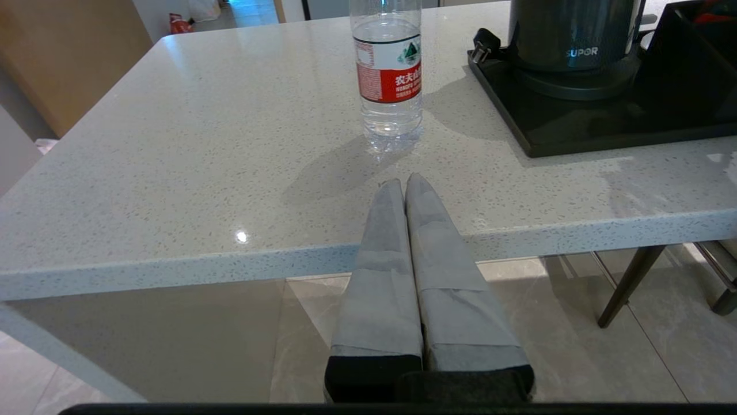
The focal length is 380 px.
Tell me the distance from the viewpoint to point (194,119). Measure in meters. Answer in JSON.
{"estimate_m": 0.475}

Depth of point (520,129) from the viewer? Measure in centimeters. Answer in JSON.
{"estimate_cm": 37.7}

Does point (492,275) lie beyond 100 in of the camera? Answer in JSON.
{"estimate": false}

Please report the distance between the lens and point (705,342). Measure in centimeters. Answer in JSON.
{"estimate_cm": 106.0}

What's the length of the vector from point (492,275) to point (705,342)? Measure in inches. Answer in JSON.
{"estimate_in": 24.5}

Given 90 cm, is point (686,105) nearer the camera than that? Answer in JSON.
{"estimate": true}

